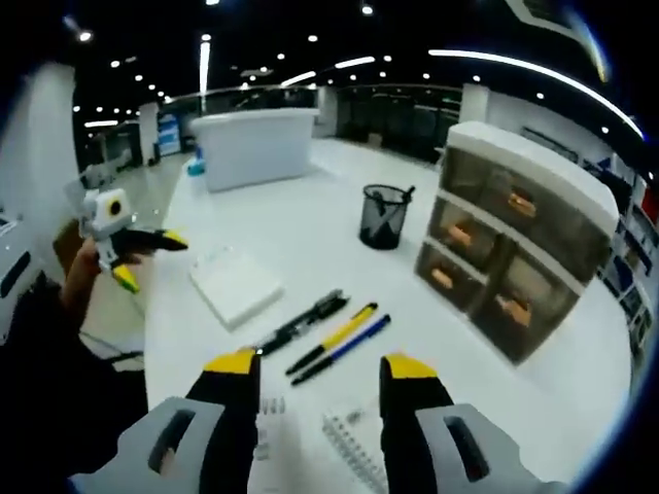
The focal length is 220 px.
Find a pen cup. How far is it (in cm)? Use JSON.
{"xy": [384, 216], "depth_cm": 34.4}
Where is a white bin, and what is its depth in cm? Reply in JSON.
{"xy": [252, 144], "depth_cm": 56.6}
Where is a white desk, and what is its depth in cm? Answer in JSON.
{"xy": [299, 226], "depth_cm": 44.0}
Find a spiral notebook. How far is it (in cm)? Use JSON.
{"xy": [349, 437], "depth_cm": 13.5}
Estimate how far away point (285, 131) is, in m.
0.59
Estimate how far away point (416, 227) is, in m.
0.46
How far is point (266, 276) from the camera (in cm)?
29.3
